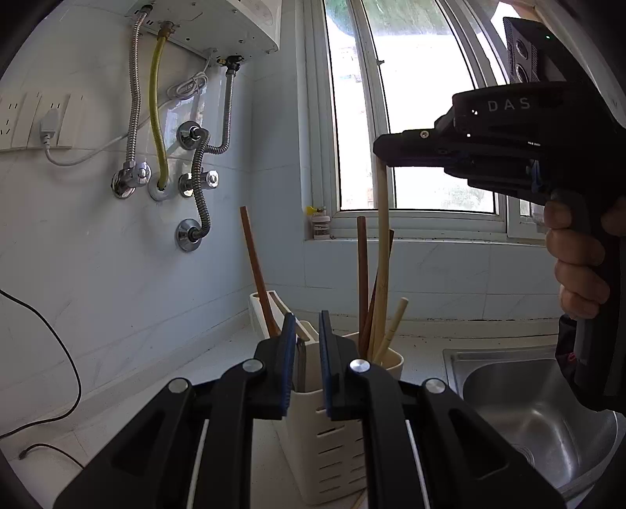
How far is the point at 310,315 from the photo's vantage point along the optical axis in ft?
1.964

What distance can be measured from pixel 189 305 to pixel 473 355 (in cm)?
58.2

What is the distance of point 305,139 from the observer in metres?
0.567

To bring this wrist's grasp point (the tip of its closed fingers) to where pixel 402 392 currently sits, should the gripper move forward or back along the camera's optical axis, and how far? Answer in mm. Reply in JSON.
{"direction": "back", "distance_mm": 58}

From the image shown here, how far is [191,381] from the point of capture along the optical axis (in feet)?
1.146

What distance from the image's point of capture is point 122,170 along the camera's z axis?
0.876 feet

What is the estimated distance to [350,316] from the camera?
1.828ft

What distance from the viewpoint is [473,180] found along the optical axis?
0.470 feet

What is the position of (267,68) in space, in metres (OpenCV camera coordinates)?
(-0.125, -0.571, 0.529)

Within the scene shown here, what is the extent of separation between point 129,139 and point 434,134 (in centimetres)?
39.4

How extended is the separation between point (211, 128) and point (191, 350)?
479 millimetres

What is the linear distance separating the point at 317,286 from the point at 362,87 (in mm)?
578

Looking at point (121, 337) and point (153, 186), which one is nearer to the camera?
point (121, 337)

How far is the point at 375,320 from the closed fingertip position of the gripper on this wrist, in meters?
0.052

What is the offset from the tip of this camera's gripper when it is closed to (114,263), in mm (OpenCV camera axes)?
(-302, -35, 152)

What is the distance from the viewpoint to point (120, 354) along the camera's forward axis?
0.281 meters

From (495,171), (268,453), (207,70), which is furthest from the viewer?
(207,70)

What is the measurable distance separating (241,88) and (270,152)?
8.60 inches

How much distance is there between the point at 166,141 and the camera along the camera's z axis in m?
0.347

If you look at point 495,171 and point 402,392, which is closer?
point 402,392

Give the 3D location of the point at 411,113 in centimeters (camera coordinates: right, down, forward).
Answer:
(28.3, -41.3, 53.0)

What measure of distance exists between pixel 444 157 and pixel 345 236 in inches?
18.92

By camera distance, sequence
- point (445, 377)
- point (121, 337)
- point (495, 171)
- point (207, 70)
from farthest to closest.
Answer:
point (207, 70) > point (445, 377) > point (121, 337) > point (495, 171)

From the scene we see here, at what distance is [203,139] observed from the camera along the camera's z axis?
1.153 feet

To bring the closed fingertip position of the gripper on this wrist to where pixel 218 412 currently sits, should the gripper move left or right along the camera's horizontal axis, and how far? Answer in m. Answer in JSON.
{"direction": "left", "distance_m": 0.026}

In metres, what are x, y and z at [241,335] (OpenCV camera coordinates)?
(-0.163, 0.172, 0.541)

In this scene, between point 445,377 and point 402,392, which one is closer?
point 402,392
